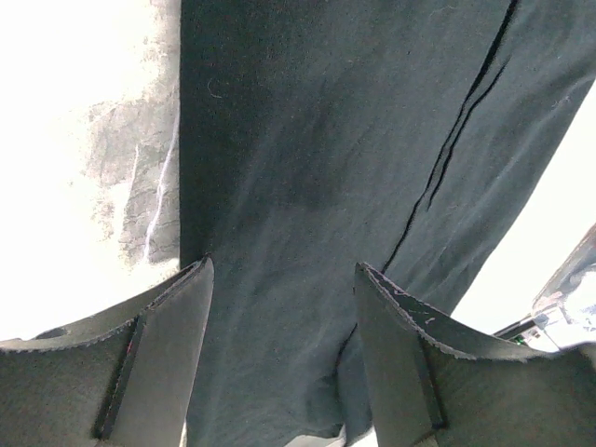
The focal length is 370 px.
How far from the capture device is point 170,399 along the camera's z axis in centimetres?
10.2

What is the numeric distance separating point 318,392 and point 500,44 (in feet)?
0.902

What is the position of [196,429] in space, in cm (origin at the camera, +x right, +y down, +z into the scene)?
(-6.7, 13.6, 24.1)

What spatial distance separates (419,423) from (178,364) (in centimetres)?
7.0

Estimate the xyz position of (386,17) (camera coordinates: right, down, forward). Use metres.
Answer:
(0.034, -0.079, 0.137)

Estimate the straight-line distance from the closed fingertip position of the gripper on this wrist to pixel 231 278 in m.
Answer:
0.042

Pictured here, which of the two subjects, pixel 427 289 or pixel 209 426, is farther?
pixel 427 289

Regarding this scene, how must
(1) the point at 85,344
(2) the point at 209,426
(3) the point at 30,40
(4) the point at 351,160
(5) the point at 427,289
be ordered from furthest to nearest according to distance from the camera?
(5) the point at 427,289 → (2) the point at 209,426 → (4) the point at 351,160 → (3) the point at 30,40 → (1) the point at 85,344

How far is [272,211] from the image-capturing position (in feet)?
0.549

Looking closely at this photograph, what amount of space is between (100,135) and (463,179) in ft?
0.661

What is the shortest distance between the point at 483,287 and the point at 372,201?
9.32 inches

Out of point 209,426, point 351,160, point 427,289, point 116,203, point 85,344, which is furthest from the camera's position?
point 427,289

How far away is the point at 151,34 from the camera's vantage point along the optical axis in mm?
104

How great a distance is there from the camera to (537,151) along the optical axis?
23.9cm

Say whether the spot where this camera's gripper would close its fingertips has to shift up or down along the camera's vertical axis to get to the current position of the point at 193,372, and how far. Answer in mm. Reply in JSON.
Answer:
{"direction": "down", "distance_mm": 32}

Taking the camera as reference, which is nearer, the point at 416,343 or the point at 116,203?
the point at 416,343

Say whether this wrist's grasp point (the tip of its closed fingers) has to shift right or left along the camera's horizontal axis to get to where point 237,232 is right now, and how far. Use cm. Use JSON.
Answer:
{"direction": "left", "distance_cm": 2.1}

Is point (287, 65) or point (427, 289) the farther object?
point (427, 289)

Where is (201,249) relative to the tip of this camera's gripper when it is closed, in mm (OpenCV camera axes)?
(-36, -8, 10)

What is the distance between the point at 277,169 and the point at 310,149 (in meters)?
0.017

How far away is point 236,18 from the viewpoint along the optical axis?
11.1 centimetres

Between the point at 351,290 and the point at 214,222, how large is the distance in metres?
0.120

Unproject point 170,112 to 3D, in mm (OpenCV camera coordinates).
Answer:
(-41, -37, 119)

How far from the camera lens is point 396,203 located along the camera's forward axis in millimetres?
211

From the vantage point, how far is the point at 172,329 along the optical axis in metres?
0.102

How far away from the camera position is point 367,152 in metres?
0.174

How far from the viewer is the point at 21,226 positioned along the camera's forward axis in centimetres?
11.8
